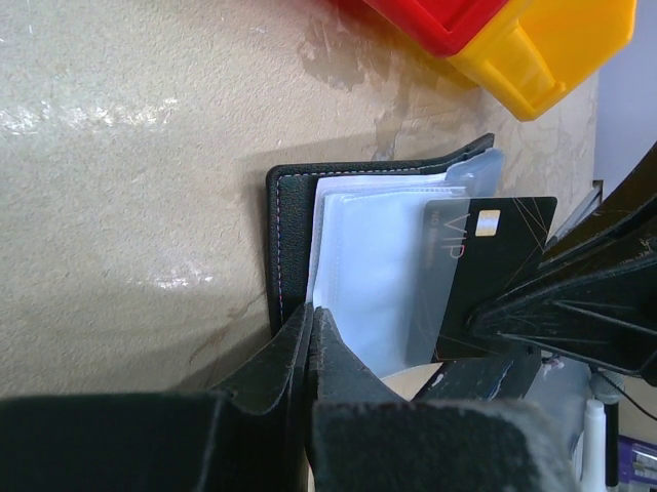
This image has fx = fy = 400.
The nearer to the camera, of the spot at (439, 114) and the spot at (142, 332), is the spot at (142, 332).
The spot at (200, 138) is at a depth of 12 centimeters.
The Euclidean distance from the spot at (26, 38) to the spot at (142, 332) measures 7 centimeters.
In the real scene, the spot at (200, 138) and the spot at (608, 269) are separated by 16 centimeters, point to point.
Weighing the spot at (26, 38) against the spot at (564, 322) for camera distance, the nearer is the spot at (26, 38).
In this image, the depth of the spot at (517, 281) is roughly 17 centimeters.
